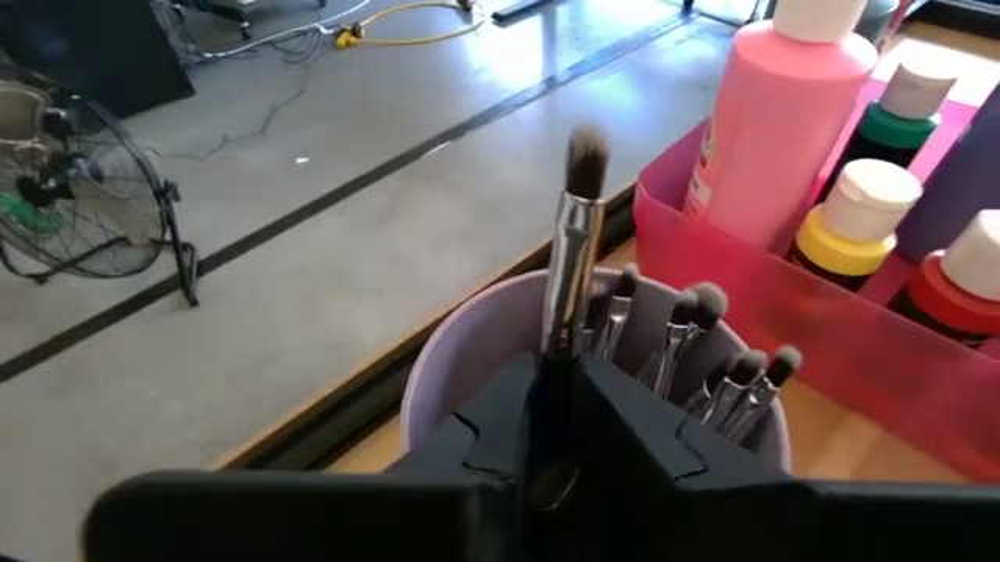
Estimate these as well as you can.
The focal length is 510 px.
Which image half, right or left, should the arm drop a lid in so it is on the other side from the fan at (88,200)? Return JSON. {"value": "right"}
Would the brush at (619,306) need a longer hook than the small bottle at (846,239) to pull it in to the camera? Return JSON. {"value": "no"}
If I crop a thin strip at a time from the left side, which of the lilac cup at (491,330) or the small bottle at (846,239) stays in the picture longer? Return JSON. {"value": "the small bottle"}
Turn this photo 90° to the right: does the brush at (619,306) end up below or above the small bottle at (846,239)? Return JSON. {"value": "above"}
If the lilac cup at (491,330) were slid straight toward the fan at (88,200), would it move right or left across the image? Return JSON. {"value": "left"}
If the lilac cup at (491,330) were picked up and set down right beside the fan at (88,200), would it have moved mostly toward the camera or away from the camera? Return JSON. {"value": "away from the camera"}
